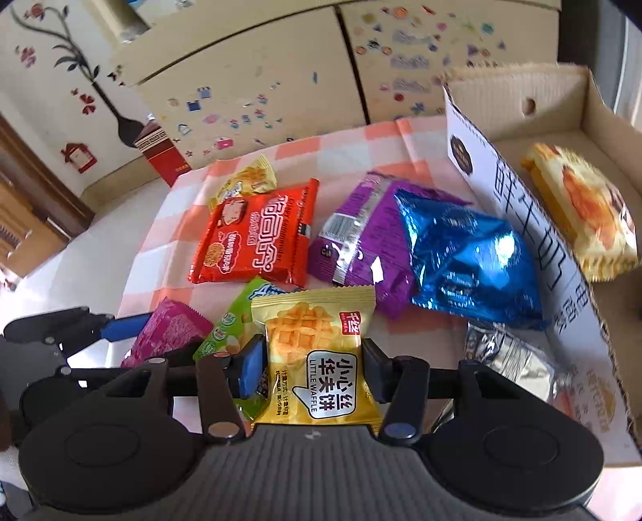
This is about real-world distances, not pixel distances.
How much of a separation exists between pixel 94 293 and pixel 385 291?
0.989 metres

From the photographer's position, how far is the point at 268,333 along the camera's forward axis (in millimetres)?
134

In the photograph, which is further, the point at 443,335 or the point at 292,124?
the point at 292,124

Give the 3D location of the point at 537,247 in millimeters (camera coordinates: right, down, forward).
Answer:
(129, -16, 135)

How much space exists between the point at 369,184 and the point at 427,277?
0.099 metres

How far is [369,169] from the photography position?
273 mm

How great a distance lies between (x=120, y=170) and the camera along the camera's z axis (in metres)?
0.976

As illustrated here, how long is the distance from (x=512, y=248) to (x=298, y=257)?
0.462ft

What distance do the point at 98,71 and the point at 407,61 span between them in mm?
950

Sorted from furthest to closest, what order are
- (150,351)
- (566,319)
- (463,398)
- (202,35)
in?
(202,35), (150,351), (566,319), (463,398)

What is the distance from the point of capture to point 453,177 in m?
0.235

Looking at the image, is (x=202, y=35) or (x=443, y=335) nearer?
(x=443, y=335)

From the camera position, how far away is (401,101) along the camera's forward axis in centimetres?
30.2

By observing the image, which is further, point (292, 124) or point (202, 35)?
point (292, 124)

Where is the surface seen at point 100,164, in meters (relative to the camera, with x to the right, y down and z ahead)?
(-0.867, -0.449, 0.943)

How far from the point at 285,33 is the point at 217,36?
2.91 inches

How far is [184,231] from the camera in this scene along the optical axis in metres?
0.300

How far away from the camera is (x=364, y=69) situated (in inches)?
10.64

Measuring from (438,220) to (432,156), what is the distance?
147 mm

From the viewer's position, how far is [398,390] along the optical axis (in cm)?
7.5

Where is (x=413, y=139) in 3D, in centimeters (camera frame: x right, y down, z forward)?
(10.8, -14.3, 28.3)

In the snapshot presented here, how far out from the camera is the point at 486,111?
20.0cm

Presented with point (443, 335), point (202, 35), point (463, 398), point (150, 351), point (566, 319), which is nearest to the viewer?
point (463, 398)
